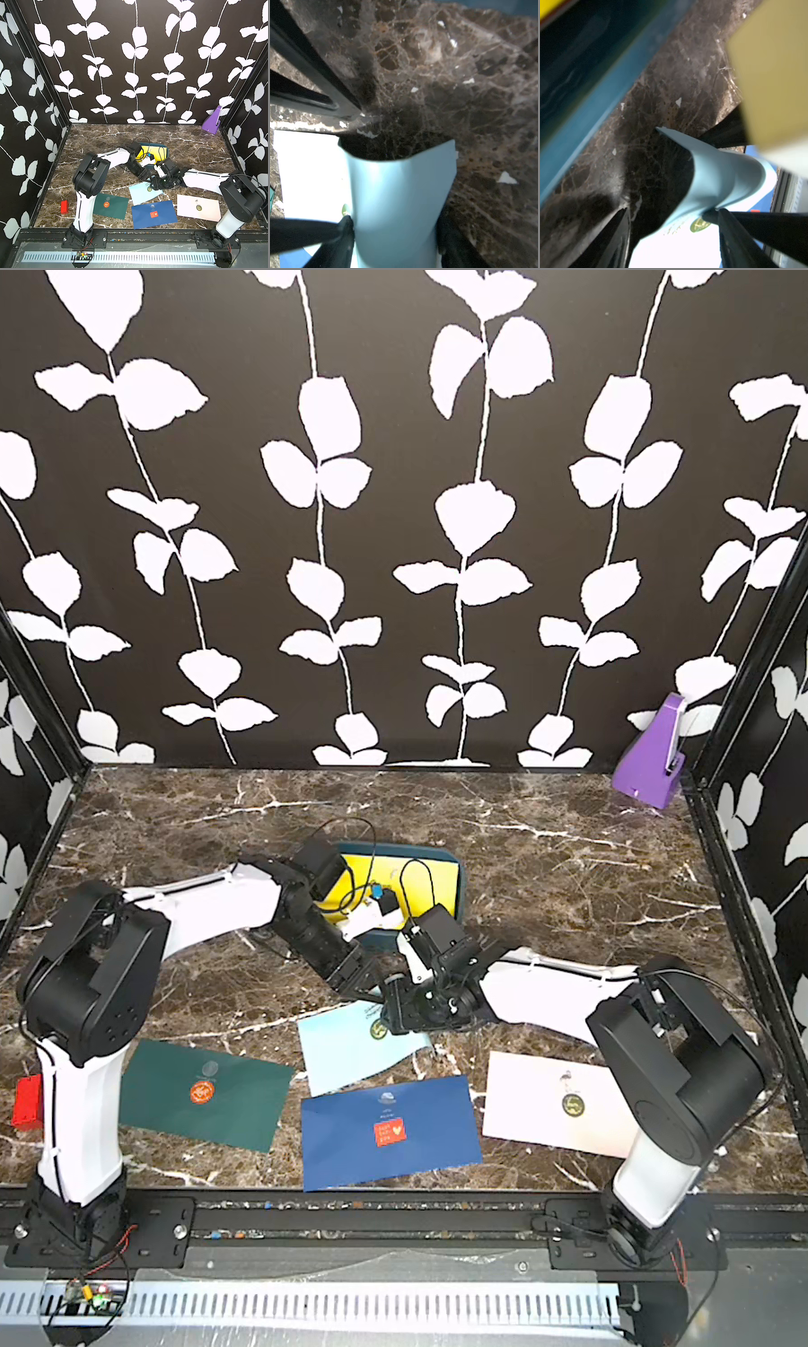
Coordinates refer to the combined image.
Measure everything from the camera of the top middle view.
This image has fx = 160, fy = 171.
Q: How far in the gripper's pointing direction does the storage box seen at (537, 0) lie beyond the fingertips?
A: ~2.1 cm.
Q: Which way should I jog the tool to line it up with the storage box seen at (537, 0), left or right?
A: Right.
